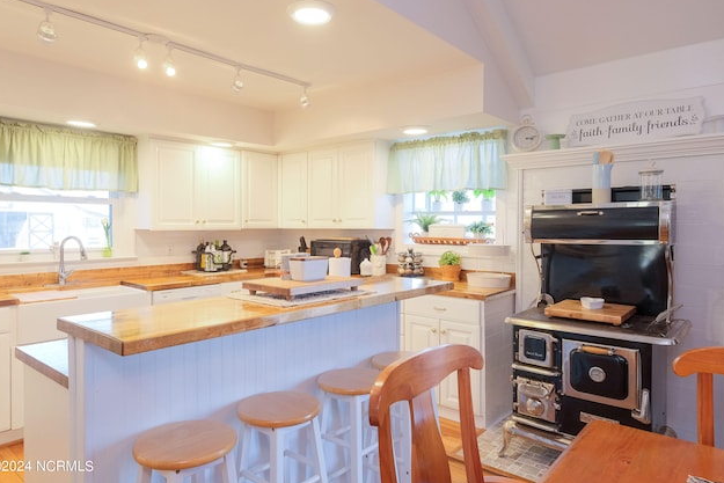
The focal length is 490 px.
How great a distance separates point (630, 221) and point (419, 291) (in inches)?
45.8

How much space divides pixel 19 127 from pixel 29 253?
90 cm

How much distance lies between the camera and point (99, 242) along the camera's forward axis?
13.1 feet

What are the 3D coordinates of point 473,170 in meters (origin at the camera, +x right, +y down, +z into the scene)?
(0.85, -0.54, 3.73)

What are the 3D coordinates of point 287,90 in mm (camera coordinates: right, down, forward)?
(-561, -1139, 3705)

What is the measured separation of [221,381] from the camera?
1.84 m

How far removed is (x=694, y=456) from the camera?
4.05ft

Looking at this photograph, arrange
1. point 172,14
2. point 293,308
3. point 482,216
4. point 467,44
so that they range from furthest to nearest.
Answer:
point 482,216 > point 467,44 > point 172,14 > point 293,308

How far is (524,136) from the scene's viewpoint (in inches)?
135

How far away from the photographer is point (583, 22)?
289 centimetres

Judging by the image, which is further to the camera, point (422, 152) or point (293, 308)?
point (422, 152)

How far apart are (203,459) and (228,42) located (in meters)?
2.23

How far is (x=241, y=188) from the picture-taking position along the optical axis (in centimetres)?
446

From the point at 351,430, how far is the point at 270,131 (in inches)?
123

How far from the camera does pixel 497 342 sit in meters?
3.34

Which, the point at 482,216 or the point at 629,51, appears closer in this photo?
the point at 629,51

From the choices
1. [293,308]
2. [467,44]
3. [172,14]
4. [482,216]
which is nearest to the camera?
[293,308]

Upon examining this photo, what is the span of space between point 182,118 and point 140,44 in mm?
1258

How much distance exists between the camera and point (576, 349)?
2545 millimetres

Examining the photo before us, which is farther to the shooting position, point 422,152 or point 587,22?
point 422,152

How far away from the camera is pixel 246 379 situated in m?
1.92

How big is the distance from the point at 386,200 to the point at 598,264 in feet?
5.89

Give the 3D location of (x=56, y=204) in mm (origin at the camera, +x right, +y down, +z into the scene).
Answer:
(-2360, -286, 3773)
